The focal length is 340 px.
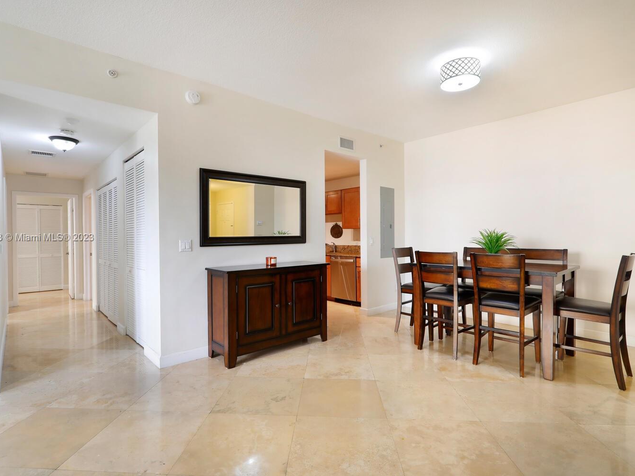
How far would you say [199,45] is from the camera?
2.61 metres

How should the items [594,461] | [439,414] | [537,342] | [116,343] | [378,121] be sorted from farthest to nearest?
[378,121]
[116,343]
[537,342]
[439,414]
[594,461]

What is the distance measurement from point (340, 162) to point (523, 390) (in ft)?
12.0

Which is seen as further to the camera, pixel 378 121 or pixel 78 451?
pixel 378 121

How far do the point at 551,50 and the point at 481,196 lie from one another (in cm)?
218

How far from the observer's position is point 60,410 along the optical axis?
2.24 m

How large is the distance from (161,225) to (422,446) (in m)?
2.58

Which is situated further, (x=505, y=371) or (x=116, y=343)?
(x=116, y=343)

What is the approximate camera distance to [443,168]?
16.7 ft

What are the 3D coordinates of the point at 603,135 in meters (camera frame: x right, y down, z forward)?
(3.10, -1.11, 3.73)

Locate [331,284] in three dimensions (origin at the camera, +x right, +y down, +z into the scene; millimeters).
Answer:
(244, 822, 5898)

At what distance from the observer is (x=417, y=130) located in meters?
4.86

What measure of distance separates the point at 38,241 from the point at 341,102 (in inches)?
290

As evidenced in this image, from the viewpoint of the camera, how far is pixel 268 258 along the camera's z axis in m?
3.43

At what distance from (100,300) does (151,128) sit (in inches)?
131

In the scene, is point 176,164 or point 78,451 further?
point 176,164

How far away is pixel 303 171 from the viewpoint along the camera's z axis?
13.2 feet

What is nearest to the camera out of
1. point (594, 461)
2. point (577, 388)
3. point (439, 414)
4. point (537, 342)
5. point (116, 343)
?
point (594, 461)

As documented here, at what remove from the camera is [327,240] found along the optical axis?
7078mm

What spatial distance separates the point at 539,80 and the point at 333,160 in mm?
2562

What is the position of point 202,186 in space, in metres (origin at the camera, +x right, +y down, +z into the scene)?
(-1.09, -0.49, 3.18)

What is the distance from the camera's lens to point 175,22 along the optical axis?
234cm

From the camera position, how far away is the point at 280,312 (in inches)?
130
